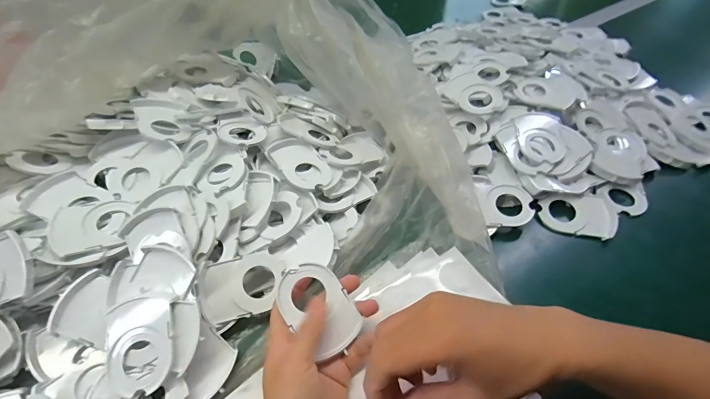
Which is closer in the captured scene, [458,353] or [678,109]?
[458,353]

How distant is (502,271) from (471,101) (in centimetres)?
23.4

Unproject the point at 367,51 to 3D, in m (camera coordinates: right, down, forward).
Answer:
(0.015, -0.176, 0.420)

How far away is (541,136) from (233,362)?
417 mm

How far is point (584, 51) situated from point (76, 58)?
2.291ft

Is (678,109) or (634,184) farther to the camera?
(678,109)

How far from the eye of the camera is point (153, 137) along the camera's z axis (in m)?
0.386

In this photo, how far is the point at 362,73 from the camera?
1.328 ft

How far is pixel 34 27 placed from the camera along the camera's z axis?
0.363 m

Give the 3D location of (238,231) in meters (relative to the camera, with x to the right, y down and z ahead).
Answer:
(-0.116, 0.032, 0.354)

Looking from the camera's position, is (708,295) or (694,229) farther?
(694,229)

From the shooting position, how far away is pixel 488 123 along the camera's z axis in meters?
0.459

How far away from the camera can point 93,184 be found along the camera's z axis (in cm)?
37.7

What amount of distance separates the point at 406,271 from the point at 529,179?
0.609 ft

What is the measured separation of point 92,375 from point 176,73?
14.37 inches

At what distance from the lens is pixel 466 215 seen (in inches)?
14.29

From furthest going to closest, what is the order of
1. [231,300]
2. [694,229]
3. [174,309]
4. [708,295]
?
[694,229], [708,295], [231,300], [174,309]

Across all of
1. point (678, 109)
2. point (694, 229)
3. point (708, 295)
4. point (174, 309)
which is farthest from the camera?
point (678, 109)

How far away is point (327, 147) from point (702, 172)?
47.7 centimetres

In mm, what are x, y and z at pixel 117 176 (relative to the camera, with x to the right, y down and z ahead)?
(-257, -25, 383)

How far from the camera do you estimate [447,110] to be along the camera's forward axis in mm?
465

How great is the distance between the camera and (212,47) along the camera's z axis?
50.4cm

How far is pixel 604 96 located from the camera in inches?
19.61
